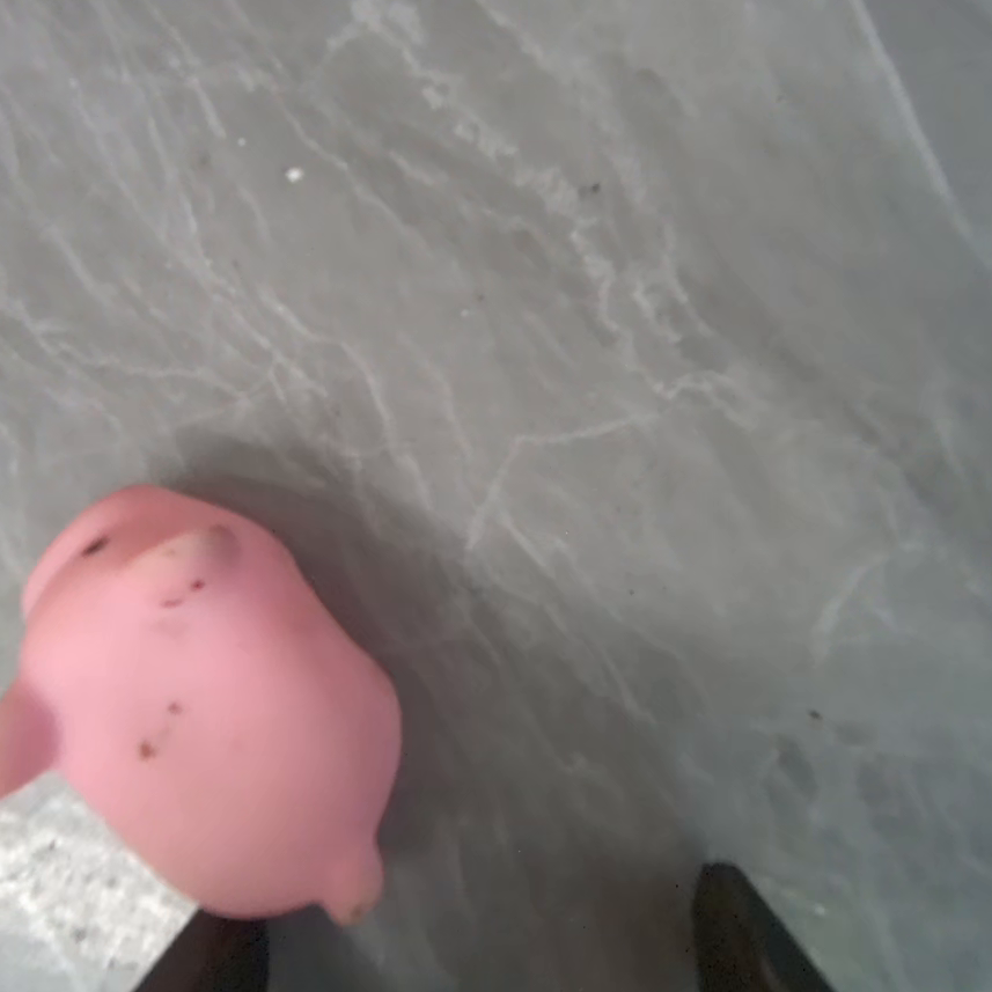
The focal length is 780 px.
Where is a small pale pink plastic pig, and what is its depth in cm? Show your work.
Pixel: (197, 692)
Opposite edges: (27, 625), (390, 786)
Size in pixels = sqrt((390 - 27)^2 + (786 - 625)^2) = 397 px
Real size: about 4.1 cm
Depth = focal length * real size / size in pixels = 780 * 4.1 / 397 = 8.1 cm
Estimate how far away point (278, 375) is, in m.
0.103
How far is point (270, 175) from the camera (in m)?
0.105
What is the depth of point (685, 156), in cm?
10.5
